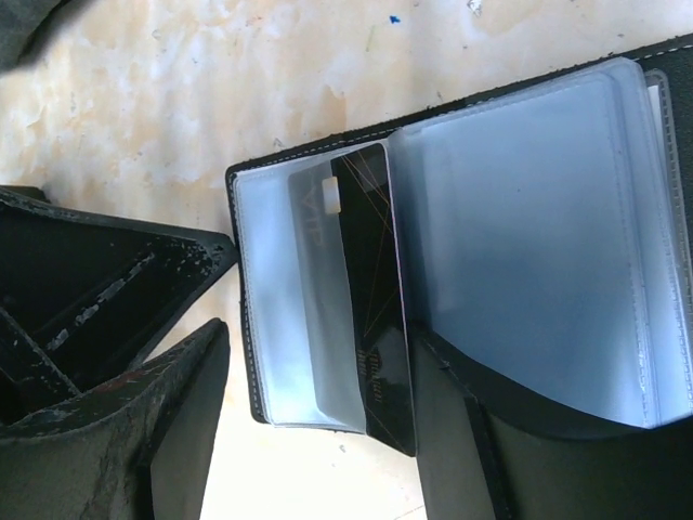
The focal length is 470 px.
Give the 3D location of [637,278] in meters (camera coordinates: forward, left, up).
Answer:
(0.111, -0.068, -0.004)

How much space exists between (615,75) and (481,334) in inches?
2.77

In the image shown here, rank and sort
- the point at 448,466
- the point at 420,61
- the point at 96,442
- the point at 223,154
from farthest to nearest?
the point at 223,154 → the point at 420,61 → the point at 448,466 → the point at 96,442

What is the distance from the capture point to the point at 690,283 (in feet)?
0.36

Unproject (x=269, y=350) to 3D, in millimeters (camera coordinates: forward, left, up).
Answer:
(173, 29, -34)

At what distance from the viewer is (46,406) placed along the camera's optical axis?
0.12 meters

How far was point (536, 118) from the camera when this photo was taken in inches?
4.64

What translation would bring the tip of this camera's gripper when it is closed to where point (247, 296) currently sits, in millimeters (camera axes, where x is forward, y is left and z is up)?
(29, 29, 8)

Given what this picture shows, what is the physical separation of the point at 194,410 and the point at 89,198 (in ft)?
0.64

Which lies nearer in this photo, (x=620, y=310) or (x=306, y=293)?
(x=620, y=310)

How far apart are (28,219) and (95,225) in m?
0.02

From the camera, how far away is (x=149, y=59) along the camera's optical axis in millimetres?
215

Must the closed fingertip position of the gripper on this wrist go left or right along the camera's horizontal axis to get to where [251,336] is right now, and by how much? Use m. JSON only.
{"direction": "left", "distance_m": 0.027}

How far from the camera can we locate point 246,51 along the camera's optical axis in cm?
18.3

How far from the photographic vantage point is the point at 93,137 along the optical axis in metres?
0.25

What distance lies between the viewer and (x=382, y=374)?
5.53 inches

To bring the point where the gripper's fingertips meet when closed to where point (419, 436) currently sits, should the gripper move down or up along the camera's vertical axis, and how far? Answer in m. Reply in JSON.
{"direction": "down", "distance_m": 0.025}

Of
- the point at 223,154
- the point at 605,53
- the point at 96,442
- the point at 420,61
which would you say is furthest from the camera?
the point at 223,154

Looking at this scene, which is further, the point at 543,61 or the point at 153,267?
the point at 153,267

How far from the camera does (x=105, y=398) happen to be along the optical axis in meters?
0.08

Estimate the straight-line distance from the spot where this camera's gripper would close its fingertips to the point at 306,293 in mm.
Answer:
15

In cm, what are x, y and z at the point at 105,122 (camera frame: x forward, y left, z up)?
(23.8, 12.6, 7.1)

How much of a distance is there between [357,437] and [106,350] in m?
0.09

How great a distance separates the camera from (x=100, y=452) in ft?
0.20

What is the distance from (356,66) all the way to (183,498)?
5.37 inches

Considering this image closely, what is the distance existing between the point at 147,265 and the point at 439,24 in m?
0.12

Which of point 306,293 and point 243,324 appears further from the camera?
point 243,324
